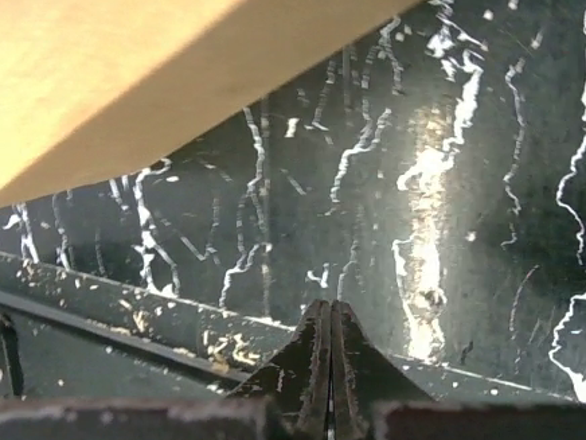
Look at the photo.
Question: Give me the depth of the spot at pixel x=238, y=257.
Answer: 25.2 cm

Question: Estimate depth: the spot at pixel x=411, y=277.
Answer: 20.1 cm

Question: How far is the spot at pixel x=411, y=277 away from the spot at pixel x=471, y=42?
Answer: 8.7 cm

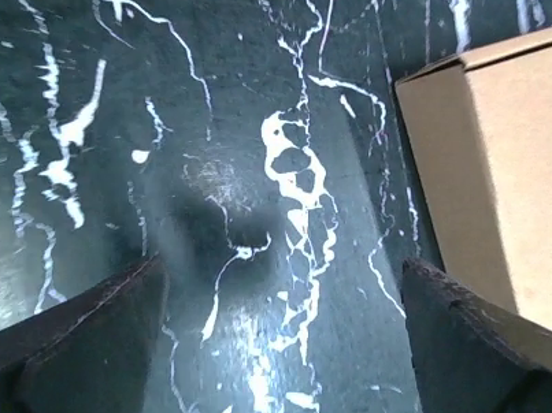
Question: Give me the depth of the spot at pixel x=118, y=404.
Answer: 11.3 cm

Question: Estimate depth: the spot at pixel x=411, y=304.
Answer: 14.1 cm

Question: How far is the spot at pixel x=215, y=43 away from the spot at pixel x=345, y=63?
Answer: 5.7 cm

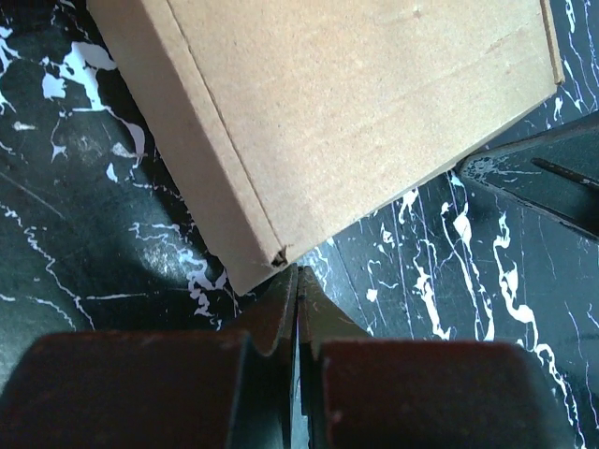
Question: Give me the depth of the spot at pixel x=408, y=157.
Answer: 12.0 cm

Question: Estimate depth: the spot at pixel x=583, y=82.
Answer: 30.9 cm

Question: How far is the spot at pixel x=373, y=270 away from the spot at pixel x=583, y=82?
Answer: 28.5 cm

